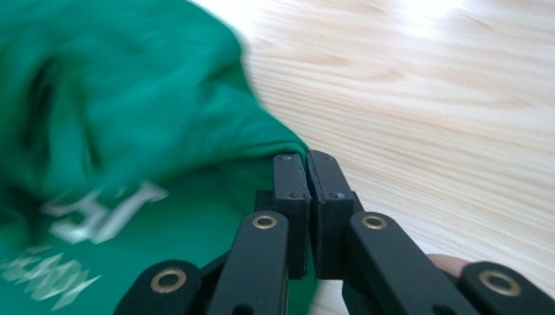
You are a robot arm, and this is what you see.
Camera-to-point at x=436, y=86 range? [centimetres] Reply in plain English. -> Estimated at 16.5 cm.
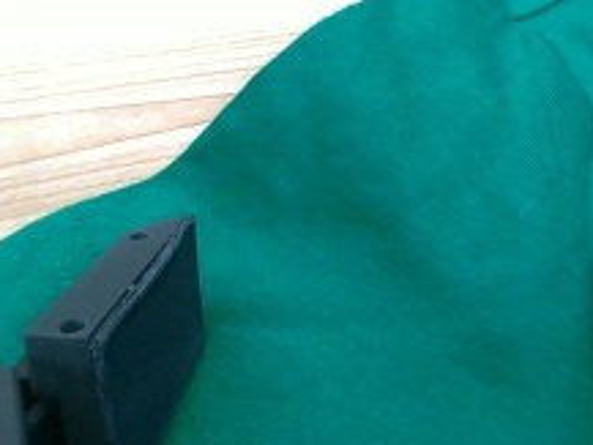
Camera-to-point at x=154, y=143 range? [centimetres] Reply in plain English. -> Estimated at 12.8 cm.
